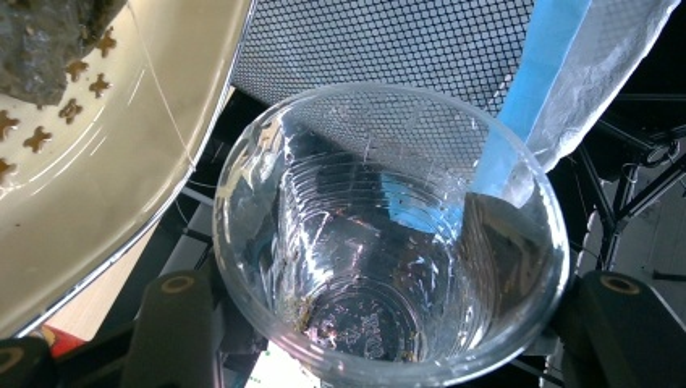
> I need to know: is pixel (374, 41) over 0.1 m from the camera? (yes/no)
yes
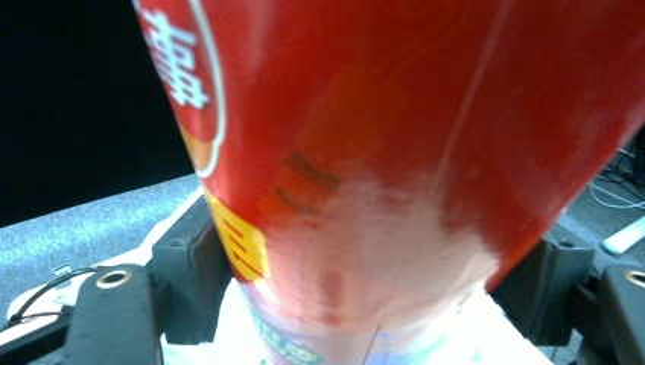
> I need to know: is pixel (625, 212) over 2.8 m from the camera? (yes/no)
no
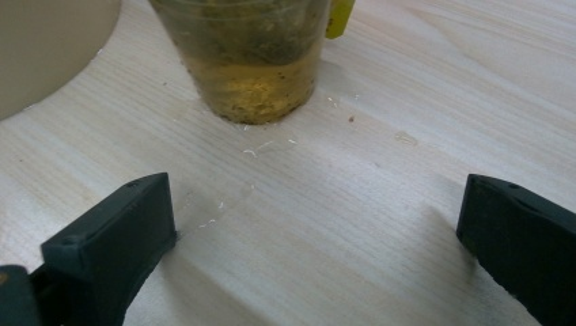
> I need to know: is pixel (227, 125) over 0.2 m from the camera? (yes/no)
no
